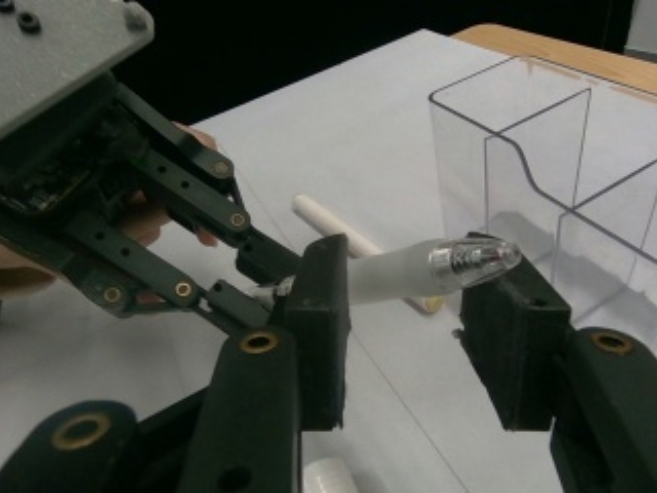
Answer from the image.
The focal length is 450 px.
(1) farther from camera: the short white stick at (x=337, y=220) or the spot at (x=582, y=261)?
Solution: the short white stick at (x=337, y=220)
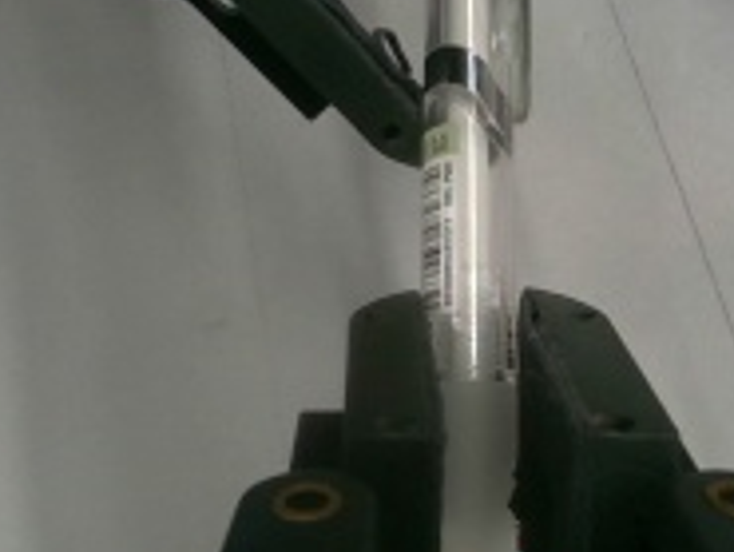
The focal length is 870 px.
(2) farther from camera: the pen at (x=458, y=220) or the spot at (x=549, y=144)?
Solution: the spot at (x=549, y=144)
